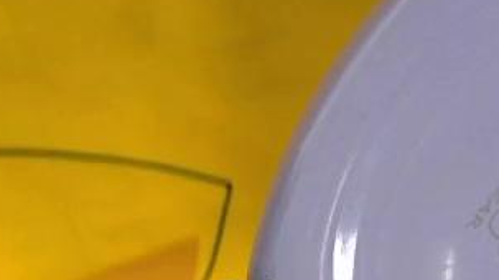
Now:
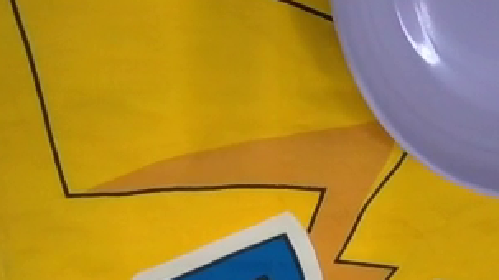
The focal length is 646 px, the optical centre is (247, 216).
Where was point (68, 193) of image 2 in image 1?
out of view
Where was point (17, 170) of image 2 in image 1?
out of view
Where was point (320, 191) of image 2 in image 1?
out of view
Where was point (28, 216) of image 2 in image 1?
out of view
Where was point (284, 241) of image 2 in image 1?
out of view
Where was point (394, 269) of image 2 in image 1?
out of view
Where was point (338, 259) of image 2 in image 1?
out of view
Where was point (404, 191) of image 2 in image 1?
out of view
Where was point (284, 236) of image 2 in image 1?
out of view
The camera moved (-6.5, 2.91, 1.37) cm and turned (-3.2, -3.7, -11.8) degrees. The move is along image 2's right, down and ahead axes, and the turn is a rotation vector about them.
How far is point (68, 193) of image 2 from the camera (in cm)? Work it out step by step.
Same point in image 1: out of view, so can't triangulate
Depth by eye ≈ 24.7 cm
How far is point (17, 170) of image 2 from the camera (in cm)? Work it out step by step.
Same point in image 1: out of view, so can't triangulate
Depth by eye ≈ 24.0 cm
